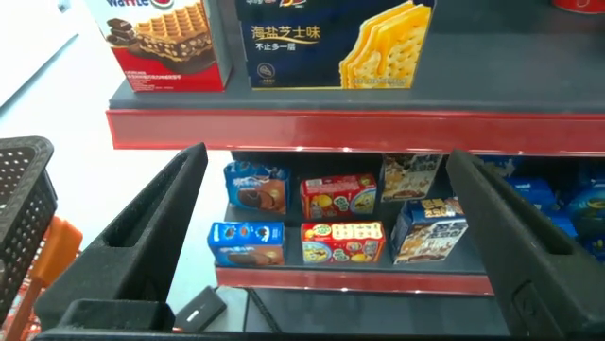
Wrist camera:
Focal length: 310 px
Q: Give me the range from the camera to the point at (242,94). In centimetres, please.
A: The point at (242,94) sits about 28.7 centimetres away.
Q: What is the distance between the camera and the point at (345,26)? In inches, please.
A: Depth: 9.7 inches.
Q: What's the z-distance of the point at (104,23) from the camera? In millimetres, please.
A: About 245 millimetres.
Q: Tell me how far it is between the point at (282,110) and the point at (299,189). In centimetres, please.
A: Somewhere around 37.2 centimetres.
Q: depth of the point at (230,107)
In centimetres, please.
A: Looks like 28.0 centimetres.
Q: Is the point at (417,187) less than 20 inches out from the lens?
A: No.
